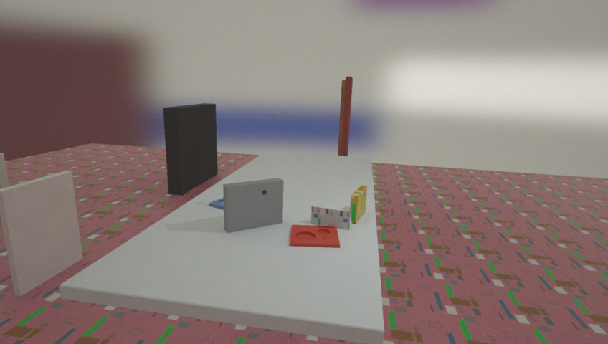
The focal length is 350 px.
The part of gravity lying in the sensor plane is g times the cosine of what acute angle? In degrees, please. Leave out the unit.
14
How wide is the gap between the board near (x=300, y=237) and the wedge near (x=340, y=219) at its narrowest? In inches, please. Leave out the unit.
0.2
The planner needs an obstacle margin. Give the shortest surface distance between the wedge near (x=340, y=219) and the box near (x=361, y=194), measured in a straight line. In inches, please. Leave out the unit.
0.4
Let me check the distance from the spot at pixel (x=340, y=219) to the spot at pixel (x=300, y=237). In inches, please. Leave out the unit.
4.9
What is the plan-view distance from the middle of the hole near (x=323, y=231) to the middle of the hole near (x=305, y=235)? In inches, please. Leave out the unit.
2.1
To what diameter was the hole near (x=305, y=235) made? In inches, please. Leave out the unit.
2.1
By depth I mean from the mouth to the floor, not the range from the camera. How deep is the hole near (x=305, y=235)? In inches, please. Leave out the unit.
0.3
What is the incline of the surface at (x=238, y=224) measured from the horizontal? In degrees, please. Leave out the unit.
90
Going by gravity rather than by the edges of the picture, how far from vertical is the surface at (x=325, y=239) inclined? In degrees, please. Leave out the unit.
90
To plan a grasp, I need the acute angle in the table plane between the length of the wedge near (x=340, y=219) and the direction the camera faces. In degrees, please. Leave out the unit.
71
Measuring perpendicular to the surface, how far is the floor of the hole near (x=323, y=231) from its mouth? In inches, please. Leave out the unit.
0.3
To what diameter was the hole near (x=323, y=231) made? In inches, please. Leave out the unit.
1.3
